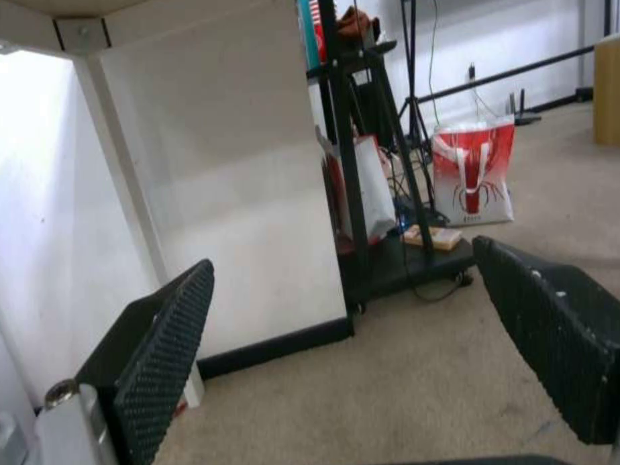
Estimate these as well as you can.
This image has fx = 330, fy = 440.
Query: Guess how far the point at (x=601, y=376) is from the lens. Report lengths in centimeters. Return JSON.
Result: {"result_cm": 7}
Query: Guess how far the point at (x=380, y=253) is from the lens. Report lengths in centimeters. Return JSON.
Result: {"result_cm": 111}
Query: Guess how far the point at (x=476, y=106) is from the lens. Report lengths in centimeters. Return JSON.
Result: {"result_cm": 284}
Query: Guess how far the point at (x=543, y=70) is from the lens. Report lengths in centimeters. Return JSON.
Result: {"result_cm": 279}
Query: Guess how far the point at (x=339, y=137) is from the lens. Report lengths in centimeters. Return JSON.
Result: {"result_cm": 93}
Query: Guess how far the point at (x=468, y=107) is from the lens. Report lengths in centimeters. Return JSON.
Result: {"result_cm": 284}
